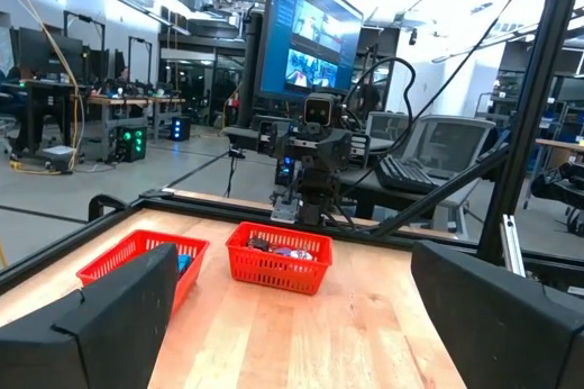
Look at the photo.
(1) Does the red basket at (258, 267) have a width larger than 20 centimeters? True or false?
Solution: False
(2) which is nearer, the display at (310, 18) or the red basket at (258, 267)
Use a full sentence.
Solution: Of the display at (310, 18) and the red basket at (258, 267), the shallower in depth is the red basket.
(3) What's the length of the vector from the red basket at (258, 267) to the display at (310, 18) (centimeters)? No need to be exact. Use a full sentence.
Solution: Measured point to point, the red basket at (258, 267) and the display at (310, 18) are 99 centimeters apart.
